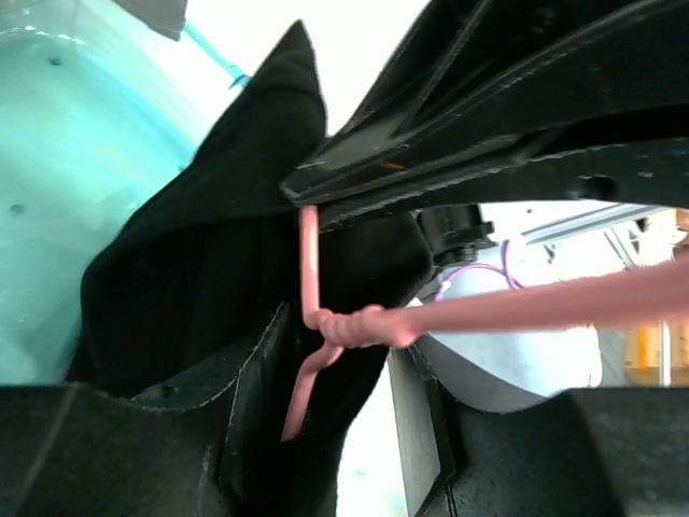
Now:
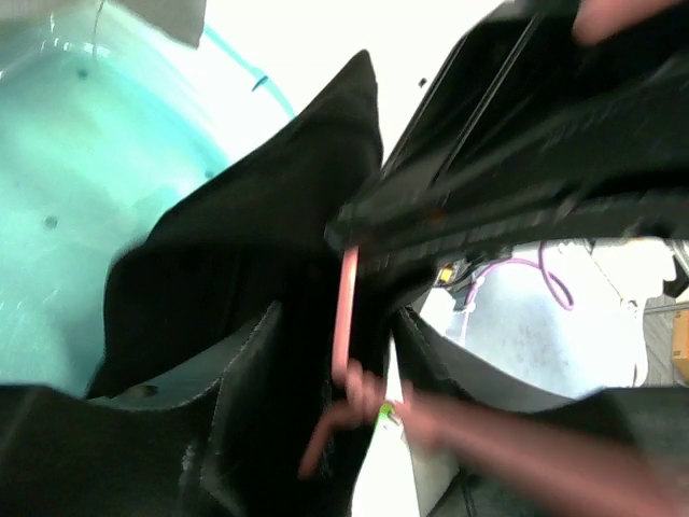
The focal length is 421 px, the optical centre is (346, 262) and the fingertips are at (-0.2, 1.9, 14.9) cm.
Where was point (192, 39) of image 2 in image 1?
[172, 32]
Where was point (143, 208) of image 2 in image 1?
[113, 204]
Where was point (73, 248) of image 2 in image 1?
[39, 242]
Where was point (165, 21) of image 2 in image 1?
[148, 12]
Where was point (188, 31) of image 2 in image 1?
[169, 23]
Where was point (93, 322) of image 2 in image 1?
[56, 322]
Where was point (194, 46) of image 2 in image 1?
[174, 40]
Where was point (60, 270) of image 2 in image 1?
[24, 264]
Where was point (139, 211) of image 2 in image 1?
[108, 207]
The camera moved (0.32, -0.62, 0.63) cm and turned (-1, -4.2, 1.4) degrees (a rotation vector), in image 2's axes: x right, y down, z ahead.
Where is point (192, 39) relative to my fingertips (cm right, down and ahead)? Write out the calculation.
Match in image 1: (172, 32)
Lens distortion: small
Corrected for the turn = (172, 32) rotated by (1, 4.2, -1.4) degrees = (200, 33)
Parallax in x = 200 − 192 = 8 px, too small to triangulate
Estimated depth ≈ 23.7 cm
Right of the camera ≈ -8.8 cm
Down from the camera ≈ -12.7 cm
Offset = (right, down, depth) − fingertips = (-8.8, -12.7, 23.7) − (-0.2, 1.9, 14.9) = (-8.6, -14.6, 8.8) cm
Between the fingers? no
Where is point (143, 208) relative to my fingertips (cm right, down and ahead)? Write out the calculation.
Match in image 1: (113, 204)
Lens distortion: small
Corrected for the turn = (113, 204) rotated by (1, 4.2, -1.4) degrees = (150, 204)
Parallax in x = 150 − 143 = 7 px, too small to triangulate
Estimated depth ≈ 34.9 cm
Right of the camera = (x − centre x) × depth ÷ focal length = (143 − 346) × 34.9 ÷ 421 = -16.8 cm
Down from the camera = (y − centre y) × depth ÷ focal length = (208 − 262) × 34.9 ÷ 421 = -4.5 cm
Offset = (right, down, depth) − fingertips = (-16.8, -4.5, 34.9) − (-0.2, 1.9, 14.9) = (-16.6, -6.4, 20.0) cm
Between the fingers? no
